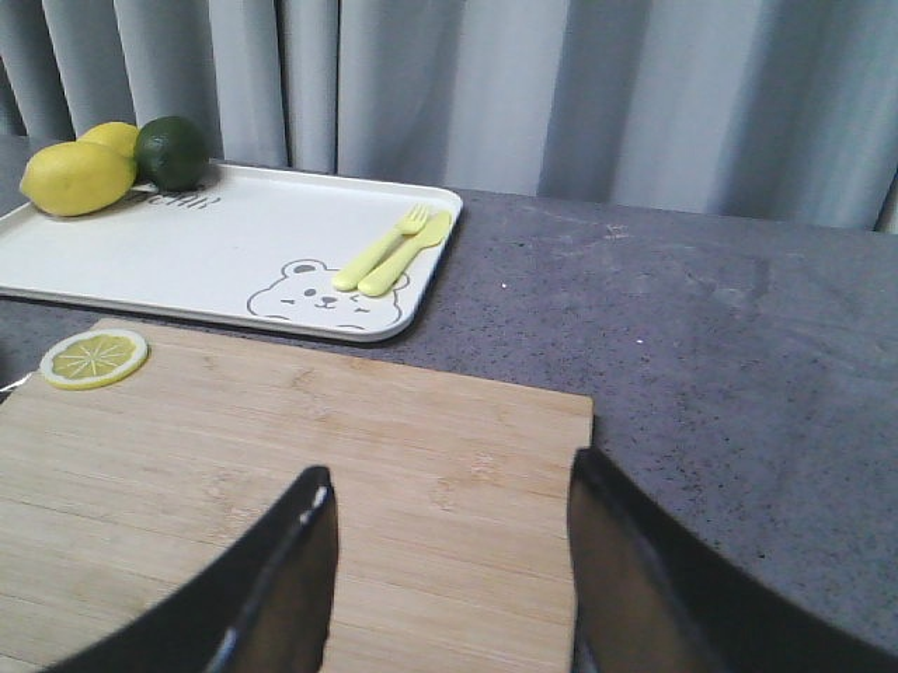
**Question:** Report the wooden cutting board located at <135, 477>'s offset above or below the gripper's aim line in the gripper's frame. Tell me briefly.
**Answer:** Shift 124 mm down.

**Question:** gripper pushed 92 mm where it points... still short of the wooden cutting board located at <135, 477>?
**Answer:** yes

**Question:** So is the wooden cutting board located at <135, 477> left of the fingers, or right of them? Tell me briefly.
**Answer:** Left, as far as I can tell.

